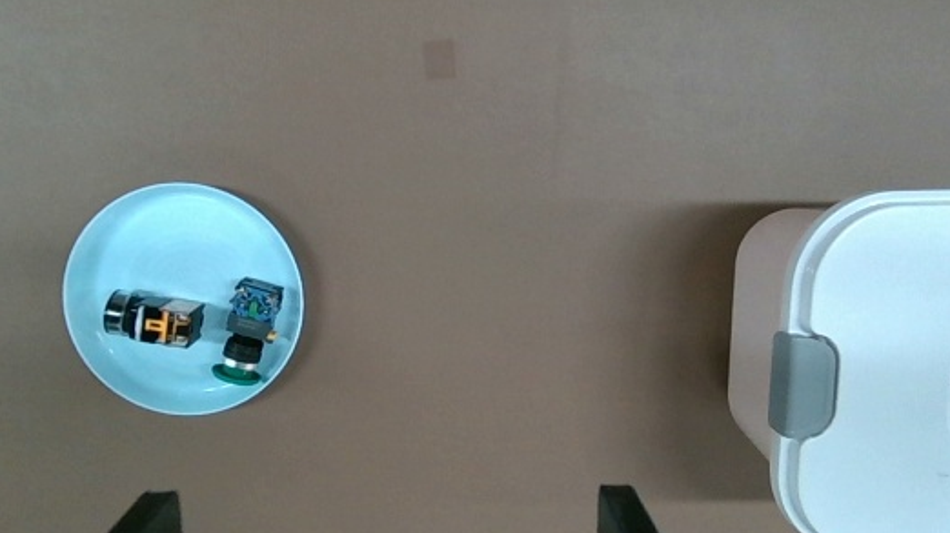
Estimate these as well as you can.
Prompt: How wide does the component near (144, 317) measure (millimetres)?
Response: 37

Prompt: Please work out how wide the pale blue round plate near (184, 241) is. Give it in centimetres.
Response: 18.5

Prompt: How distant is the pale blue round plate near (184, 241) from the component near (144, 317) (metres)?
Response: 0.067

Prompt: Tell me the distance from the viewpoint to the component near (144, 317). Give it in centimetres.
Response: 52.5

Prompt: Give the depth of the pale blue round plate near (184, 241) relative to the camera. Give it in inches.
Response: 21.9

